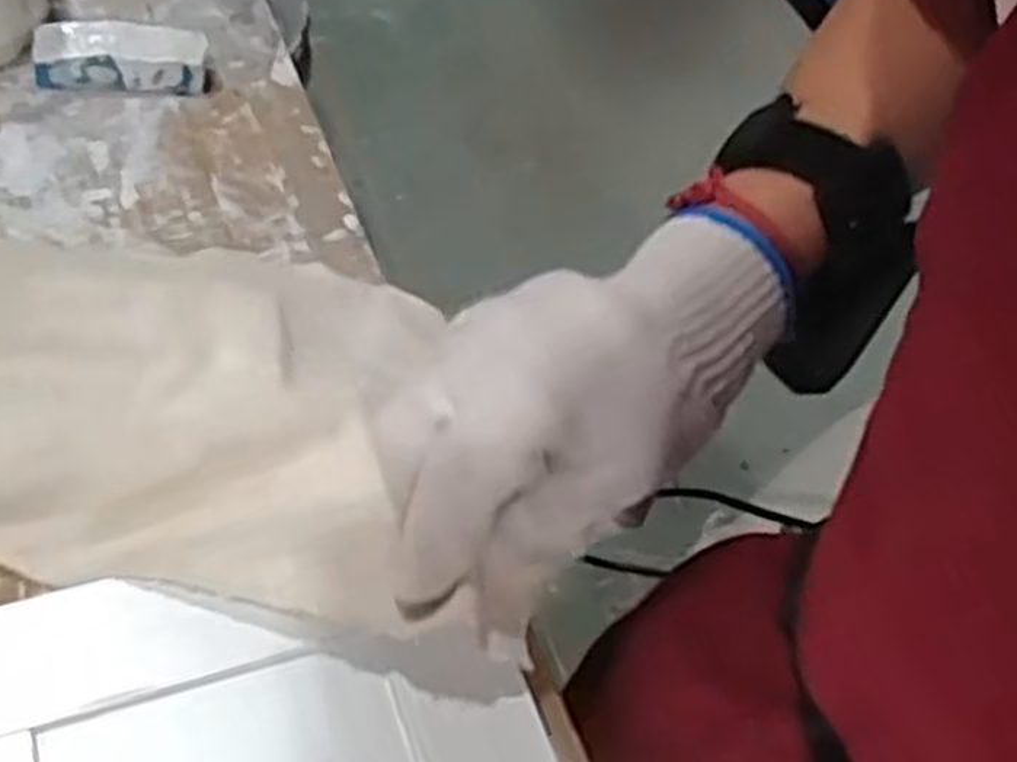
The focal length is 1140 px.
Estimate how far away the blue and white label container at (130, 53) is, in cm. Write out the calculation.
Edges: (31, 52), (208, 60)
Actual size ~ 7.9 cm
Size in the image = sqrt((208 - 31)**2 + (60 - 52)**2) = 177 px
Distance from the camera = focal length * actual size / size in the image = 1140 * 7.9 / 177 = 50.9 cm
